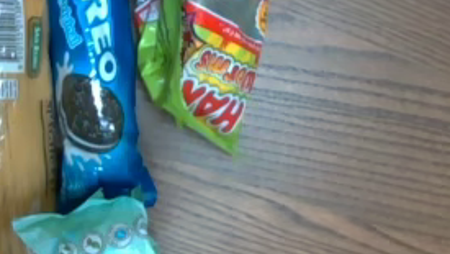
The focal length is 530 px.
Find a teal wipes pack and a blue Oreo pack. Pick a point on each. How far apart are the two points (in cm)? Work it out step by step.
Teal wipes pack: pixel (92, 243), depth ≈ 29.5 cm
Blue Oreo pack: pixel (92, 25), depth ≈ 30.2 cm
Gap across the image ≈ 12.2 cm
Depth gap = 30.2 − 29.5 = 0.7 cm
Distance = √(gap across the image² + depth gap²) = √(12.2² + 0.7²) = 12.2 cm
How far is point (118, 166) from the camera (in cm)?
31.1
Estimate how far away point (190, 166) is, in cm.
35.4
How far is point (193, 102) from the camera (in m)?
0.31
